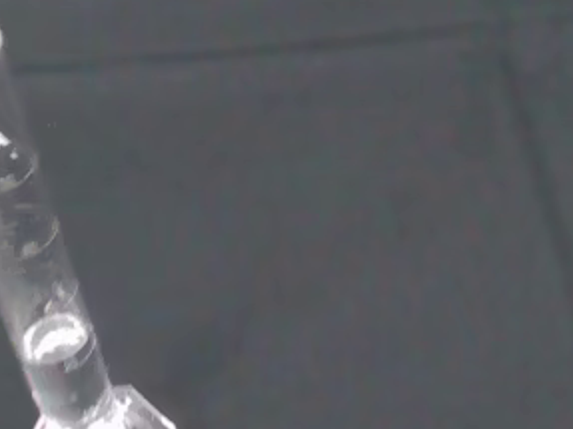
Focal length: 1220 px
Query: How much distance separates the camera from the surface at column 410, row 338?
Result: Estimated at 19.5 in.
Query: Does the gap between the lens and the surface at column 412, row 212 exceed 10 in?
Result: Yes.
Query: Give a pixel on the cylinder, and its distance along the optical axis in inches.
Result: column 30, row 282, 14.9 in
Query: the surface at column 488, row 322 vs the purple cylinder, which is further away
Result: I can't tell, because I don't see any purple cylinder.
